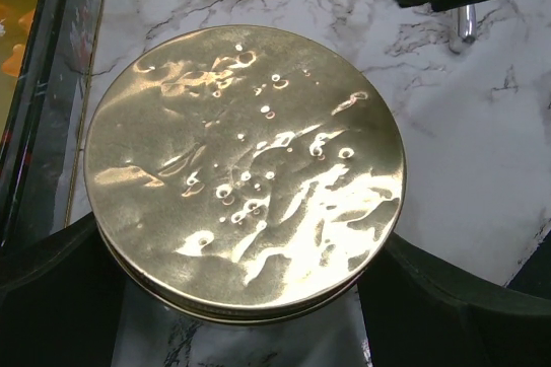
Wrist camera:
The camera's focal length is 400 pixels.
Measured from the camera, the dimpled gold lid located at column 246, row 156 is 9.9 cm away.
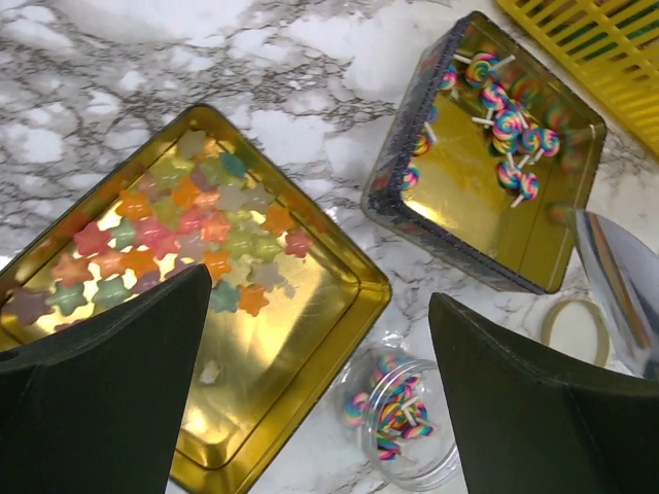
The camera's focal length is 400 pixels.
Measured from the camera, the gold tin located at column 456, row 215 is 35.0 cm away.
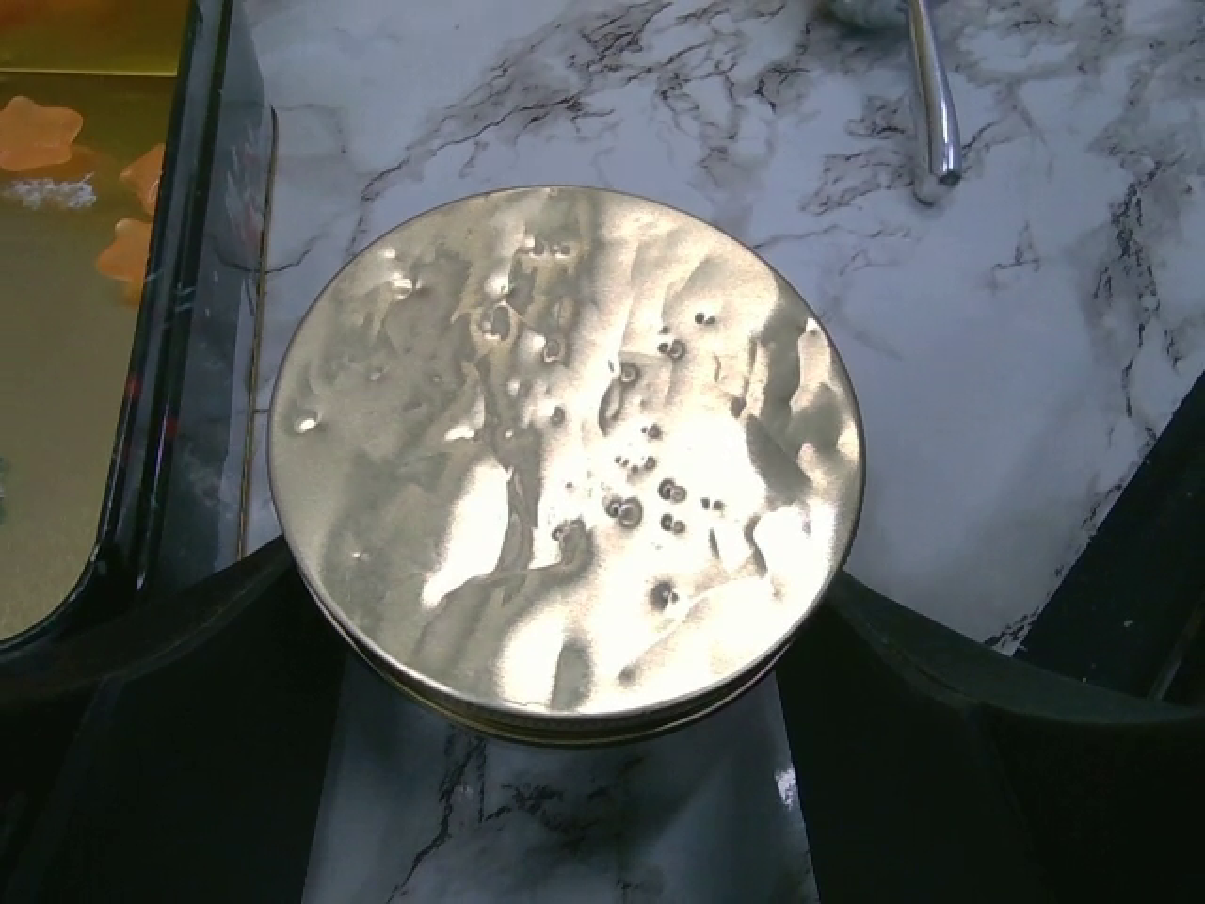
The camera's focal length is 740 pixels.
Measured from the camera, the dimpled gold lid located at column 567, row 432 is 9.9 cm away.
